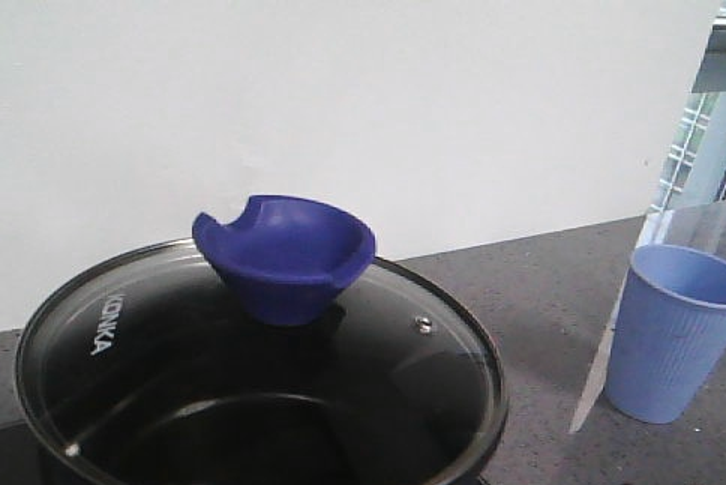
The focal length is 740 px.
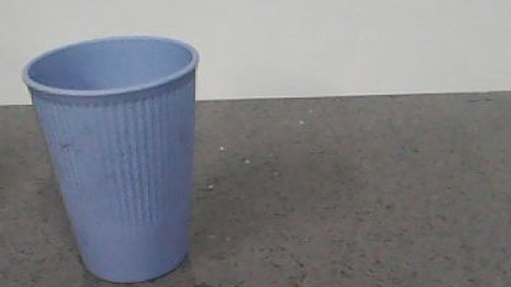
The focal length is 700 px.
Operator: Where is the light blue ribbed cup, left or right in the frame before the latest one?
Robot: right
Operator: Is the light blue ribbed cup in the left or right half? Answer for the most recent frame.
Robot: left
